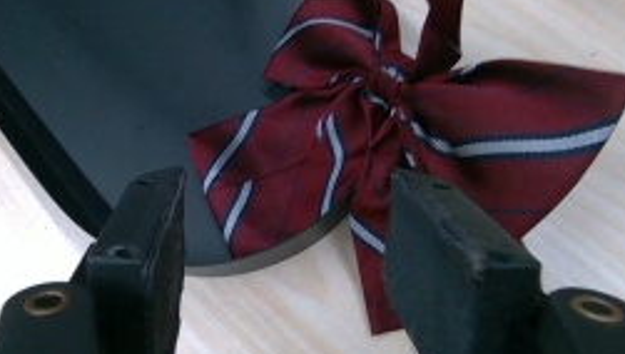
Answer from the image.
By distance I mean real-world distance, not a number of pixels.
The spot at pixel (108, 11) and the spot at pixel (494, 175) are 20.2 centimetres apart.
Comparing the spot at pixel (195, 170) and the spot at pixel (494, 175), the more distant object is the spot at pixel (195, 170).
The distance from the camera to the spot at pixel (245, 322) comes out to 21.3 centimetres.
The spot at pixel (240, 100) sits 24.1 centimetres from the camera.
